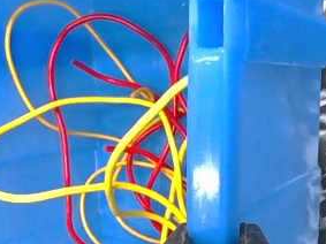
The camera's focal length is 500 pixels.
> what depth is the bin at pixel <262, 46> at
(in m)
0.138 meters
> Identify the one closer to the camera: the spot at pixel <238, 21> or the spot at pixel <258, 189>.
the spot at pixel <238, 21>
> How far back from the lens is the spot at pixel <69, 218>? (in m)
0.260 meters
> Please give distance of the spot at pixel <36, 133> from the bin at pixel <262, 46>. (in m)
0.143 meters
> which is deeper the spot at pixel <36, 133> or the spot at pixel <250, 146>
the spot at pixel <36, 133>
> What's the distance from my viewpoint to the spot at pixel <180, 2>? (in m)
0.220 meters
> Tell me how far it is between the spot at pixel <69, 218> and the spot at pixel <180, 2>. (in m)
0.120 meters
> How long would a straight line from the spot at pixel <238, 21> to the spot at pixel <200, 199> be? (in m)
0.044 meters
